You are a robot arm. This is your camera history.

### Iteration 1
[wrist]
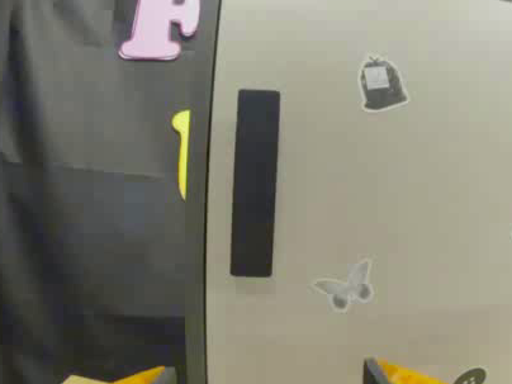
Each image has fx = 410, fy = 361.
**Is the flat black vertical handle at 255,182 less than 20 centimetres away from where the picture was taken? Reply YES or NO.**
NO

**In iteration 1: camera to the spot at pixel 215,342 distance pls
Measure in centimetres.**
38.5 centimetres

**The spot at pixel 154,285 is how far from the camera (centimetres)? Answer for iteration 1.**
115.7 centimetres


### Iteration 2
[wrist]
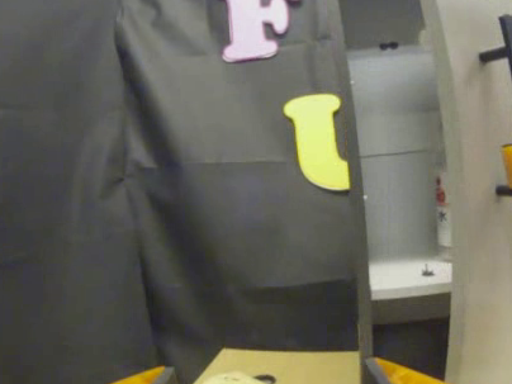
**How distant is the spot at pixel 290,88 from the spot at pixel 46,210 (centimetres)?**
89.6 centimetres

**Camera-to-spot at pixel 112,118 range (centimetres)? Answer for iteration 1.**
115.8 centimetres

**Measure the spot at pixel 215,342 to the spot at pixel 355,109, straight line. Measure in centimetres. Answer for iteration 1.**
29.5 centimetres

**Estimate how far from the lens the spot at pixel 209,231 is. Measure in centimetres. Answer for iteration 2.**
138.0 centimetres

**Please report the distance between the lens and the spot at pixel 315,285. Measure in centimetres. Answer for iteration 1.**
37.8 centimetres

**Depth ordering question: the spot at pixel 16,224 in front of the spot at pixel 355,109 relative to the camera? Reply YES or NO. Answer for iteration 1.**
NO

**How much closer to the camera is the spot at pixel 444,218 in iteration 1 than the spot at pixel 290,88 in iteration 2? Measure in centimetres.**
93.8 centimetres

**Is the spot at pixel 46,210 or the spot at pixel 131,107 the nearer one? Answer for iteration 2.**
The spot at pixel 46,210

